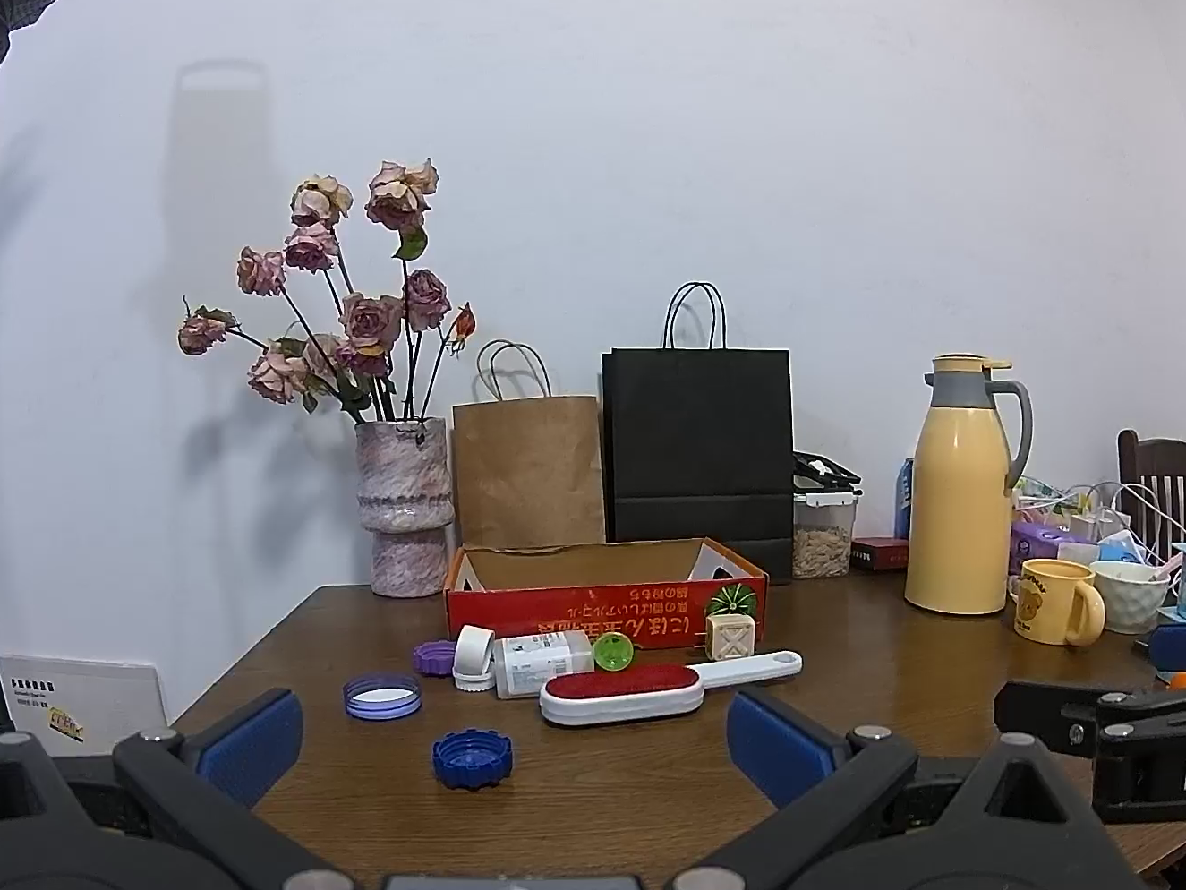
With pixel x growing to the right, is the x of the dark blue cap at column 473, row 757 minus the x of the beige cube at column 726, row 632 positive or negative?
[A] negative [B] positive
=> A
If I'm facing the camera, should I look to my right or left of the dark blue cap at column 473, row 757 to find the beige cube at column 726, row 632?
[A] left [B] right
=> A
